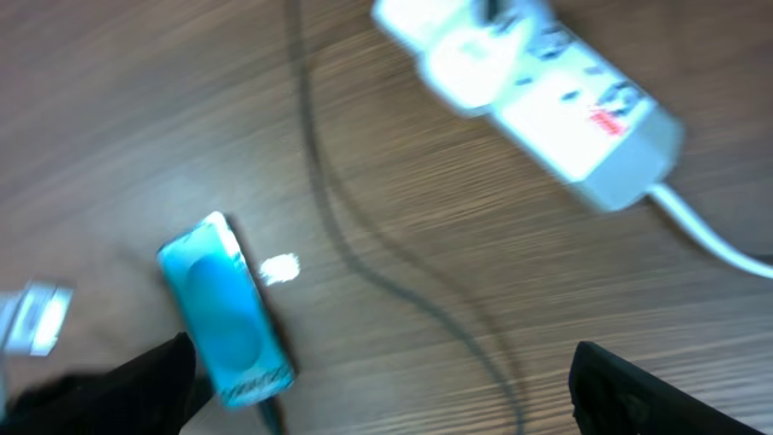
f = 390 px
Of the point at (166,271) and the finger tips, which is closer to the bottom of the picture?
The finger tips.

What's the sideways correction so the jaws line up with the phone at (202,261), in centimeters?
left: 14.6

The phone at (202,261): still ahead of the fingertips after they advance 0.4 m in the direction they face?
No.

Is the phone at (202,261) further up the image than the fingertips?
Yes.

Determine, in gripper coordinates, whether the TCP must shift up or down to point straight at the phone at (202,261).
down

